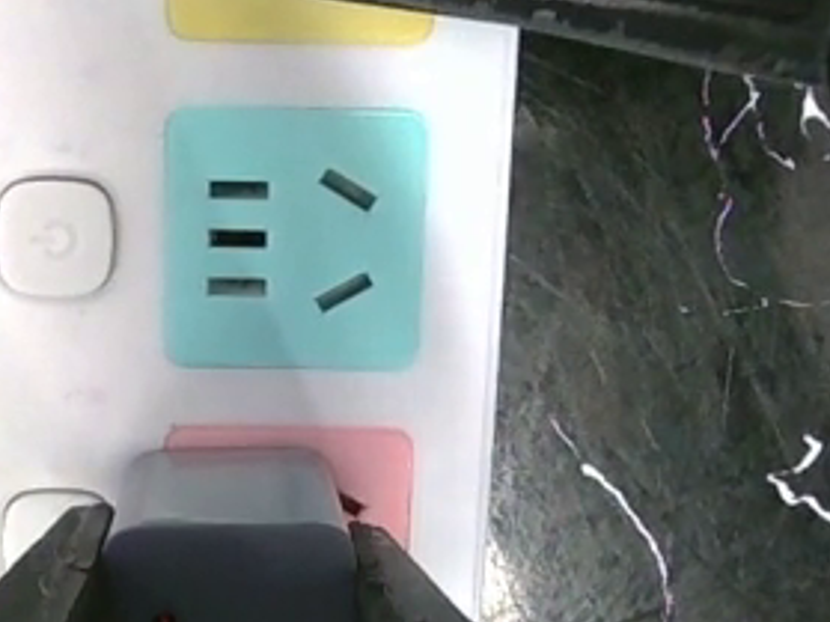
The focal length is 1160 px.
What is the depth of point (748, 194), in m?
0.183
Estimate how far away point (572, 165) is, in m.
0.181
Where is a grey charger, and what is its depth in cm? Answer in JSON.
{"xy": [230, 546], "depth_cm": 12.4}
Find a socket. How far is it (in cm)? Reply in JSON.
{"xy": [296, 203], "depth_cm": 15.1}
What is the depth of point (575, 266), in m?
0.184
